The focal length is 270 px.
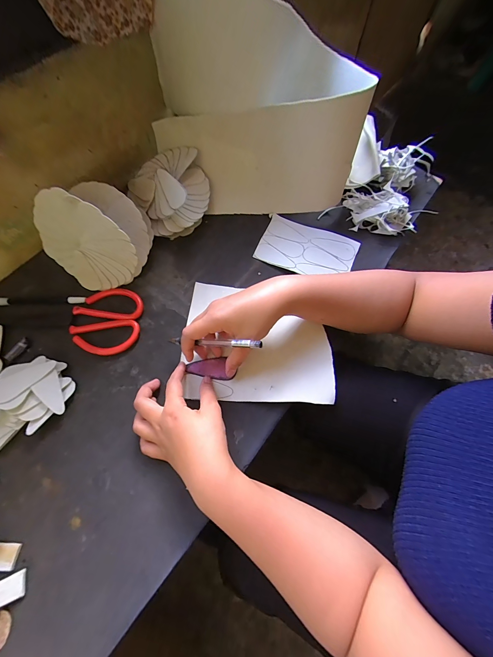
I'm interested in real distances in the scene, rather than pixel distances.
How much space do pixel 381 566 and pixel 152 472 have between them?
0.254 metres

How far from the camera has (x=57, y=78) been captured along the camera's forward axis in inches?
13.32

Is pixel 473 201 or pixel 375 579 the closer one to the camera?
pixel 375 579

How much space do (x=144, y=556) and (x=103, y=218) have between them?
1.225 feet

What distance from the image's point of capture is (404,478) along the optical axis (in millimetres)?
294

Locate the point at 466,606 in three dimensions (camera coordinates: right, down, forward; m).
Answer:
(0.153, 0.193, 0.189)

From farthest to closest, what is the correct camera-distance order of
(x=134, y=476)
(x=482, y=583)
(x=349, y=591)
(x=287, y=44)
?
(x=287, y=44) → (x=134, y=476) → (x=349, y=591) → (x=482, y=583)

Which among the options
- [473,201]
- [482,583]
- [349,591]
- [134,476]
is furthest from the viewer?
[473,201]

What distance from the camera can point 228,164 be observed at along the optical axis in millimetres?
461

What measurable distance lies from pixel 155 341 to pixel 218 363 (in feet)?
0.316

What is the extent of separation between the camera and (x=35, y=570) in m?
0.276

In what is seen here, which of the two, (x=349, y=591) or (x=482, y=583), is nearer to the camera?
(x=482, y=583)

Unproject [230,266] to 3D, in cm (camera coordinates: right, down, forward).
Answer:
(-2.5, -9.7, 42.9)

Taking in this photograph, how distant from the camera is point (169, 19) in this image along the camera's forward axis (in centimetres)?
36.4

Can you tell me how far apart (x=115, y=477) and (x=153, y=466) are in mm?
42

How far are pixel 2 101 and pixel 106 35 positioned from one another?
0.161 meters

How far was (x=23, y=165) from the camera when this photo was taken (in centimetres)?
36.0

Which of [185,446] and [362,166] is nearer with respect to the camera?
[185,446]

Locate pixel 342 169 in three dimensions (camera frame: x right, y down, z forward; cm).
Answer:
(14.8, -24.4, 42.0)

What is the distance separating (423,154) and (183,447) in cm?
57.3

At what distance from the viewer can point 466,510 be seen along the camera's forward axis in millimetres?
218

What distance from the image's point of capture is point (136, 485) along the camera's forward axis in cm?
30.6

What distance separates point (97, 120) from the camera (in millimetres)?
401
